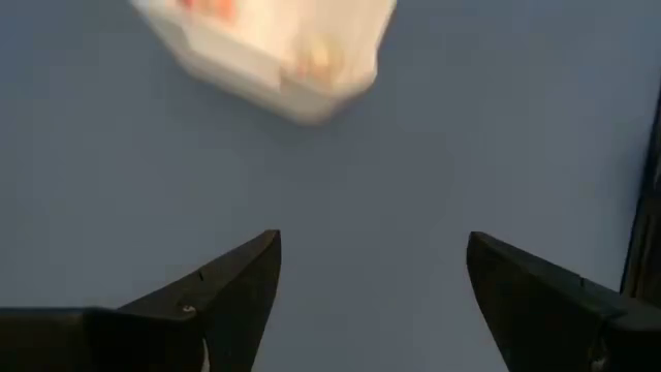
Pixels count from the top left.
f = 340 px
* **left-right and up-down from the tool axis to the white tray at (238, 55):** Left: 7.7 cm, up: 6.4 cm
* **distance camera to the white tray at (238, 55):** 23.2 cm
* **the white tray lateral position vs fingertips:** Left: 7.7 cm
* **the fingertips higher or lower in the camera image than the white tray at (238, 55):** Lower
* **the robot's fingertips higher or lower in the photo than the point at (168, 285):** Higher
